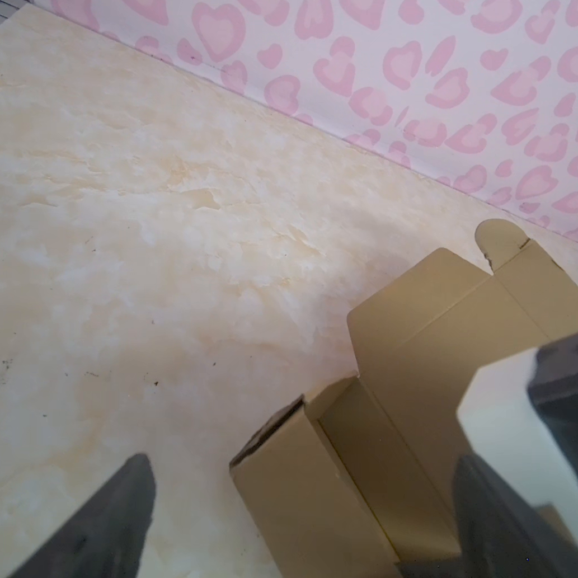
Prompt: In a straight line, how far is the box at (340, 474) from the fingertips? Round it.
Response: 0.08 metres

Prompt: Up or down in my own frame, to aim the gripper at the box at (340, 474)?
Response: down

